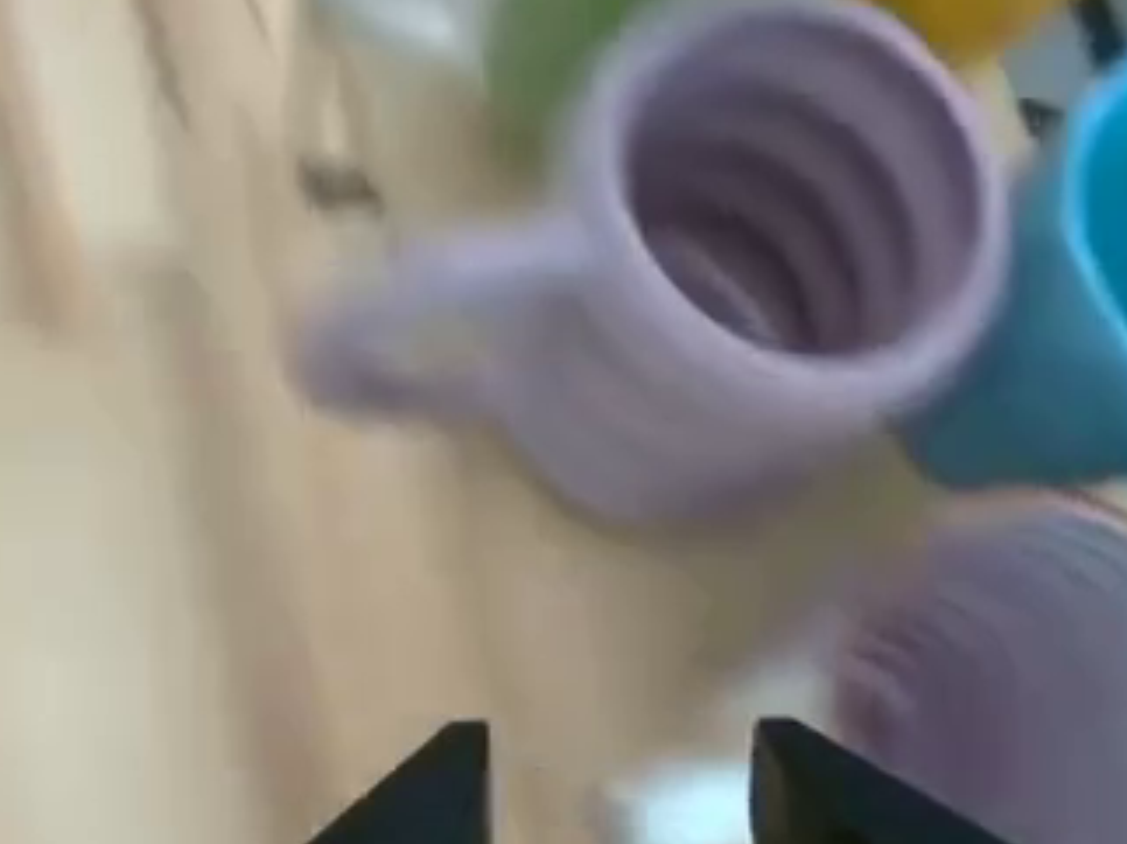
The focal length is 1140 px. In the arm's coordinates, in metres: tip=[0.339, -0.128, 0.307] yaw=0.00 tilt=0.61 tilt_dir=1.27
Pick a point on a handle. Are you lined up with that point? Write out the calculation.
Handle: pixel (484, 274)
Spot straight below the gripper: (424, 795)
Error right in the image ≈ -0.002 m
Error up in the image ≈ 0.087 m
Image right, in the arm's axes = (cos(yaw), sin(yaw)) = (cos(0.00), sin(0.00)) = (1.000, 0.000)
Image up, in the arm's axes = (-sin(yaw), cos(yaw)) = (0.000, 1.000)
Move = error right · image right + error up · image up = -0.002 · (1.000, 0.000) + 0.087 · (0.000, 1.000) = (-0.002, 0.087) m
Goal = tip + move = (0.339, -0.128) + (-0.002, 0.087) = (0.337, -0.041) m
Distance to move = √((-0.002)² + 0.087²) = 0.087 m
Lined up (within 0.02 m)? 0.087 ≥ 0.02, so no
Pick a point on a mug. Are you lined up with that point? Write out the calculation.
Mug: pixel (810, 267)
Spot straight below the gripper: (424, 795)
Error right in the image ≈ 0.071 m
Error up in the image ≈ 0.108 m
Image right, in the arm's axes = (cos(yaw), sin(yaw)) = (cos(0.00), sin(0.00)) = (1.000, 0.000)
Image up, in the arm's axes = (-sin(yaw), cos(yaw)) = (0.000, 1.000)
Move = error right · image right + error up · image up = 0.071 · (1.000, 0.000) + 0.108 · (0.000, 1.000) = (0.071, 0.108) m
Goal = tip + move = (0.339, -0.128) + (0.071, 0.108) = (0.410, -0.020) m
Distance to move = √(0.071² + 0.108²) = 0.129 m
Lined up (within 0.02 m)? 0.129 ≥ 0.02, so no
